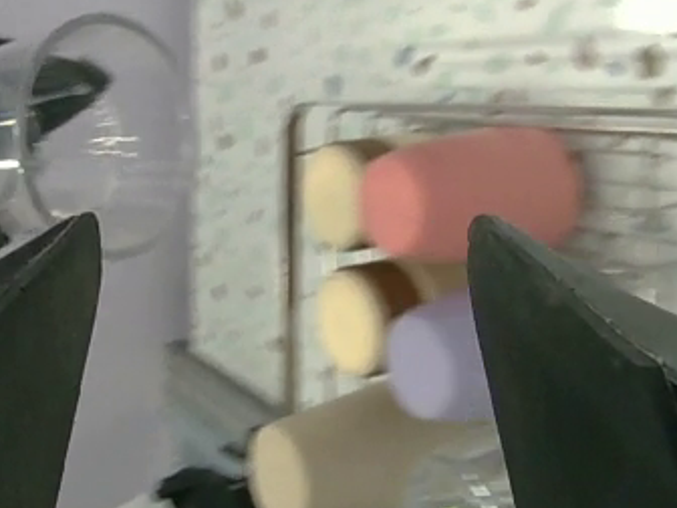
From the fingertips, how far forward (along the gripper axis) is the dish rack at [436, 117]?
About 28.9 cm
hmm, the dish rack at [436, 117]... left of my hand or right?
Right
